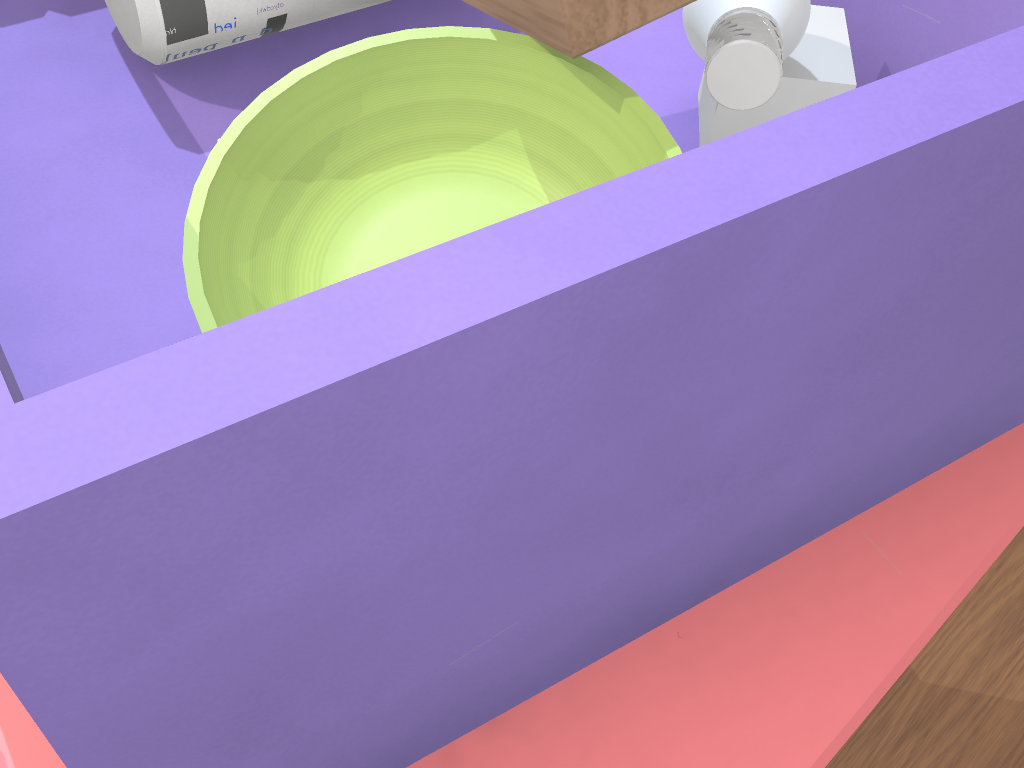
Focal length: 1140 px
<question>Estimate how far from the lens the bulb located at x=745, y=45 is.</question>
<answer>9.5 inches.</answer>
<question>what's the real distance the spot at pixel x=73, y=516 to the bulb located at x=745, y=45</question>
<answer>Looks like 7.2 inches.</answer>
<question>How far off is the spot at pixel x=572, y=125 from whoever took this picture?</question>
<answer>Maybe 9.7 inches.</answer>
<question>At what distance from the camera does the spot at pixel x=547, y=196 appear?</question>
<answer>Depth: 9.8 inches.</answer>
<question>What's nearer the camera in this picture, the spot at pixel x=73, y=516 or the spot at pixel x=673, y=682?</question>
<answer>The spot at pixel x=73, y=516 is in front.</answer>
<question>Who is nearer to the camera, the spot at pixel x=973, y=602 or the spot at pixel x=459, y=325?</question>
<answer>That would be the spot at pixel x=459, y=325.</answer>
